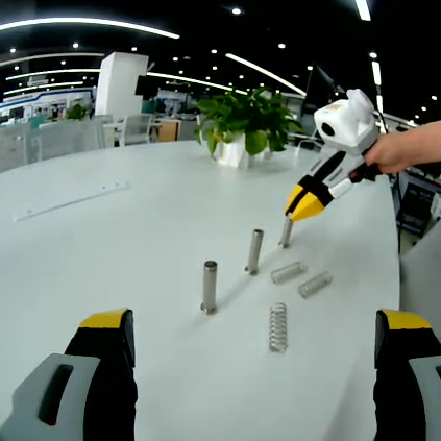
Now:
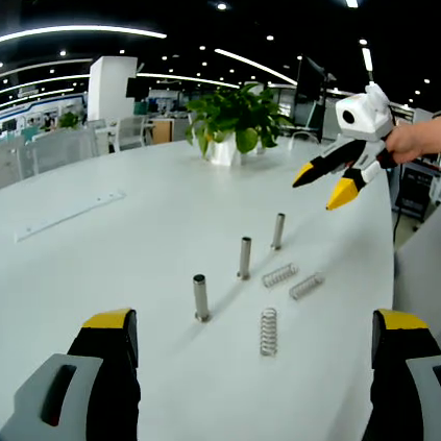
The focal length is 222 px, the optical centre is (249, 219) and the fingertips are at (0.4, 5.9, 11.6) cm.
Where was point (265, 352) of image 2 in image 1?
[273, 348]
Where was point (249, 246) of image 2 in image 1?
[260, 239]
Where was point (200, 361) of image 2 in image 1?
[205, 354]
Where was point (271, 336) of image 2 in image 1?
[280, 331]
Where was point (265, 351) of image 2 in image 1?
[274, 346]
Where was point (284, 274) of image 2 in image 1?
[292, 271]
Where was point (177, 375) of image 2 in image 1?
[180, 368]
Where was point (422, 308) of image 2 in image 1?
[426, 312]
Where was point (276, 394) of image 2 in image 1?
[284, 391]
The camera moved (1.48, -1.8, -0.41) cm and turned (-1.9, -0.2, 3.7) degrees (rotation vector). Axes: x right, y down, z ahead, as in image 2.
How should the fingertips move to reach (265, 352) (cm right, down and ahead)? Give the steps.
In image 1: (273, 348)
Lens distortion: too large to triangulate
Depth ≈ 18.3 cm
Right of the camera ≈ 1.5 cm
Down from the camera ≈ 12.7 cm
Offset = (right, down, depth) - fingertips = (1.5, 12.7, 18.3) - (0.4, 5.9, 11.6) = (1.1, 6.8, 6.7) cm
Between the fingers? no
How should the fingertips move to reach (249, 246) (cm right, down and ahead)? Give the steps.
In image 1: (260, 239)
Lens distortion: small
Without the rotation = (260, 239) rotated by (1.9, 0.2, -3.7) degrees = (262, 231)
Parallax in y = 231 - 246 = -15 px
Pixels from centre = 231 - 219 = 12 px
Depth = (focal length × move down - pixels from centre × move ahead) / parallax = (222 × (-1.8) - 12 × (-0.41)) / (-15) = (-399.6 - (-4.92)) / (-15) = -394.68 / (-15) = 26.3 cm
Right of the camera = (x - centre x) × depth / focal length = (249 - 249) × 26.3 / 222 = 0.0 cm
Down from the camera = (y - centre y) × depth / focal length = (246 - 219) × 26.3 / 222 = 3.2 cm
Offset = (right, down, depth) - fingertips = (0.0, 3.2, 26.3) - (0.4, 5.9, 11.6) = (-0.4, -2.7, 14.7) cm
Between the fingers? no
